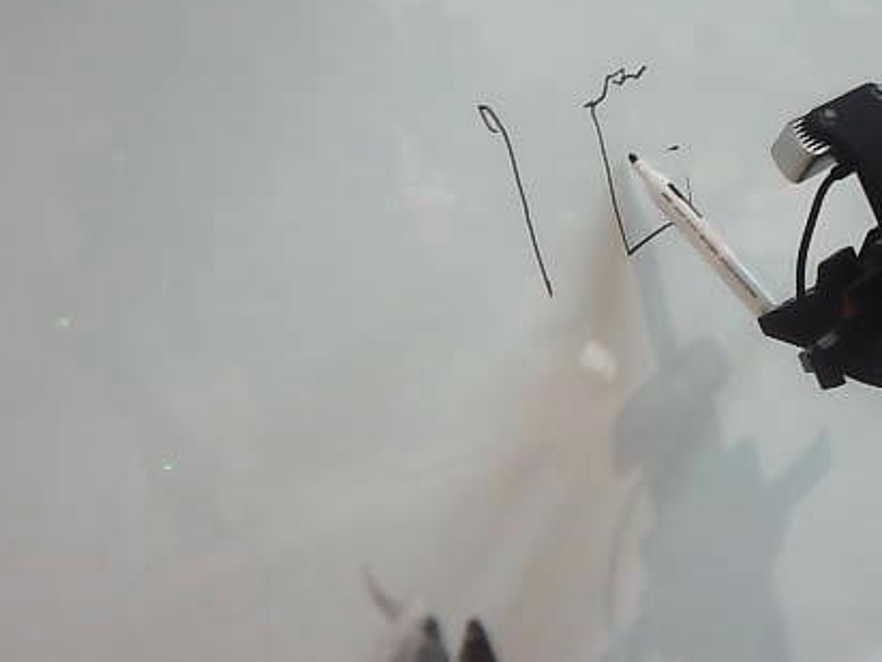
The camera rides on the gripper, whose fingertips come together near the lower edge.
Input: how much further does the gripper need to advance to be level with the board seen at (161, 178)
Give it in centimetres. No need to be exact. Number only.
Output: 38
Input: how far left-right is the board relative to the hand
Give it in centimetres. No need to be exact.
Output: left: 18
